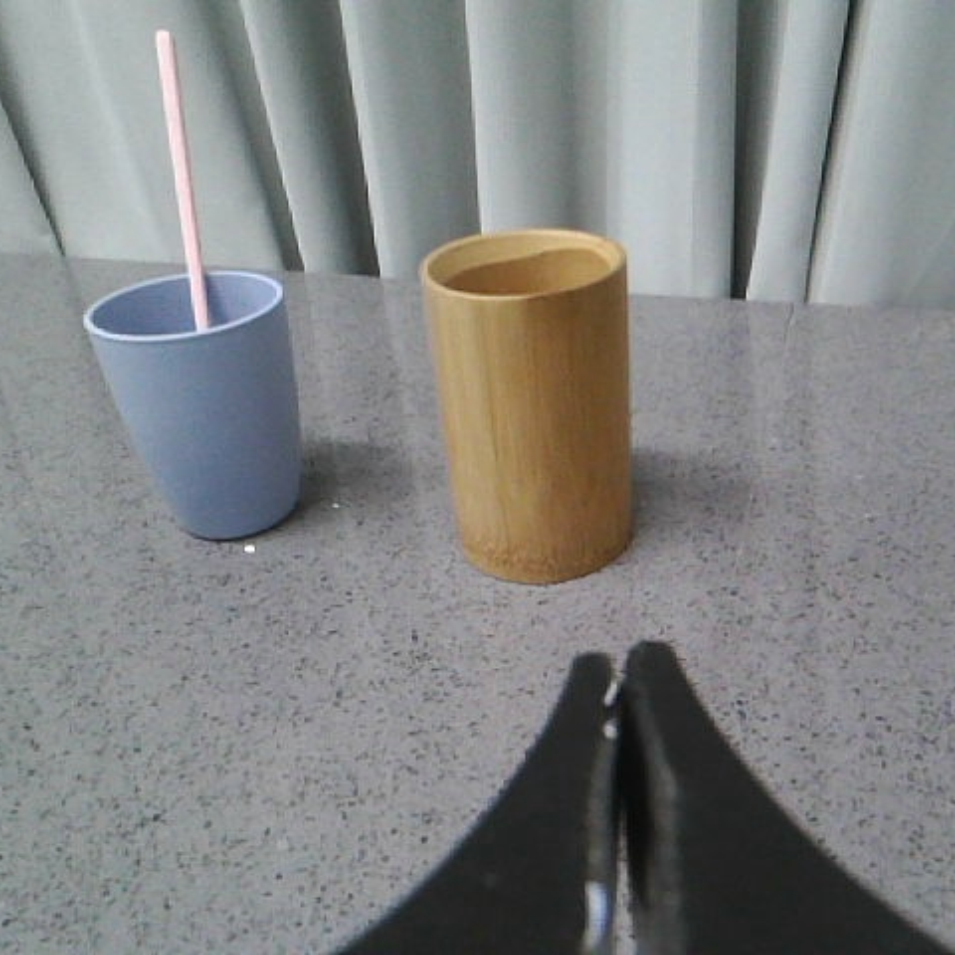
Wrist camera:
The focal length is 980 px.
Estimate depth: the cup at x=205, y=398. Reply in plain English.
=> From where the picture was taken, the cup at x=205, y=398 is about 39.9 cm away.
